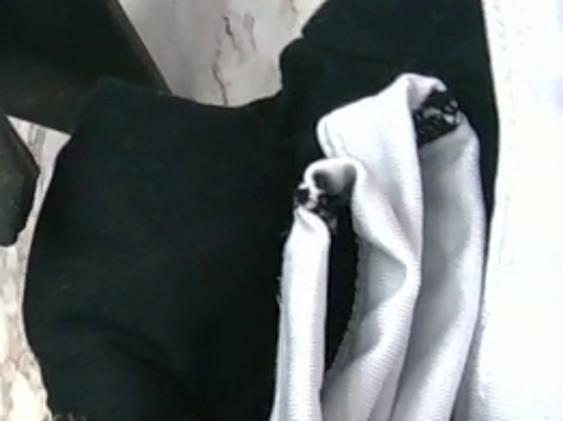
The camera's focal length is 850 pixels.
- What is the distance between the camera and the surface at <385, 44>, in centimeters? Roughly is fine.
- around 14 cm
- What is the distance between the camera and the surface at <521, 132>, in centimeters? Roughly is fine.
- around 12 cm
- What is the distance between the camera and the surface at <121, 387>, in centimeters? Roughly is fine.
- around 12 cm
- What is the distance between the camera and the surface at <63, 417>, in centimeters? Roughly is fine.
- around 13 cm
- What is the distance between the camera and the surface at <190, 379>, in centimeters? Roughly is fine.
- around 12 cm
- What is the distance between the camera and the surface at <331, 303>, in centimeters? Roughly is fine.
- around 12 cm
